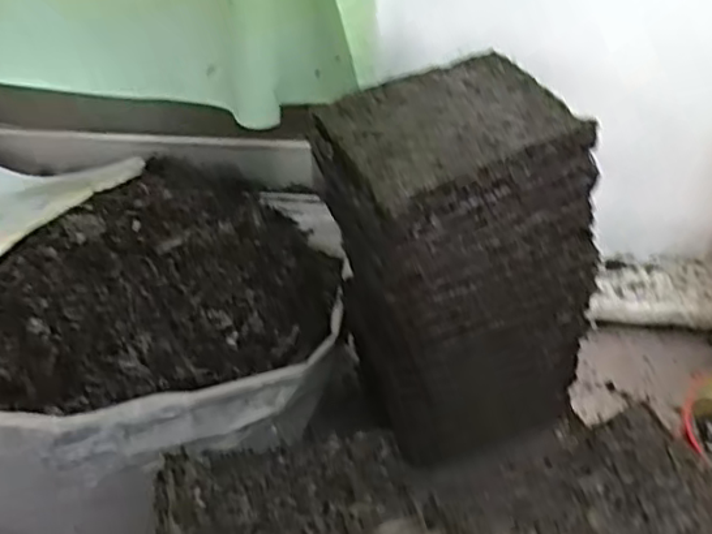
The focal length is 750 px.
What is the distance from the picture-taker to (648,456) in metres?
0.574

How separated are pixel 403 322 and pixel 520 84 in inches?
9.67

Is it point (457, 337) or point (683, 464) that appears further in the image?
point (457, 337)

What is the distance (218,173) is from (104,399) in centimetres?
49.1

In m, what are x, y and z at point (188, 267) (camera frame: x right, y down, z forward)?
(-0.177, 0.001, 0.790)

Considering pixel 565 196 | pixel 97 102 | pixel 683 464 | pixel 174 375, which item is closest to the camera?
pixel 683 464

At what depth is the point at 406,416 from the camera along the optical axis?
0.772m

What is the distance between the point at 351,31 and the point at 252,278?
0.297 meters

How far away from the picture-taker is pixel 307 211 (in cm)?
110.3

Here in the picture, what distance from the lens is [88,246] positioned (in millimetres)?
775

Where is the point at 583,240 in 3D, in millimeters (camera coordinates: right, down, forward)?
(216, -25, 710)

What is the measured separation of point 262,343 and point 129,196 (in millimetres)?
239

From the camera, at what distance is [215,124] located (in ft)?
3.397

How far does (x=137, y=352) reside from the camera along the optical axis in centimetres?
72.9

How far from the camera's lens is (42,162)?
3.810ft

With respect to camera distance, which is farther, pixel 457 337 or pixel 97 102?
pixel 97 102

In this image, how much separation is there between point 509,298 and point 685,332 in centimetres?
43.5

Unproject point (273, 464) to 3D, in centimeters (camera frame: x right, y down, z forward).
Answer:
(-7.0, 16.7, 62.9)

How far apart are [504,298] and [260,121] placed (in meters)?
0.461

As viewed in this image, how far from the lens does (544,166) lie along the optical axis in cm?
63.8

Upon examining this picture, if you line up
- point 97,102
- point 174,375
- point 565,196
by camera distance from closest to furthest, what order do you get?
point 565,196, point 174,375, point 97,102

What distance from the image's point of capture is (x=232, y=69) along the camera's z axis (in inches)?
37.07

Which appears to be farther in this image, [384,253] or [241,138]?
[241,138]
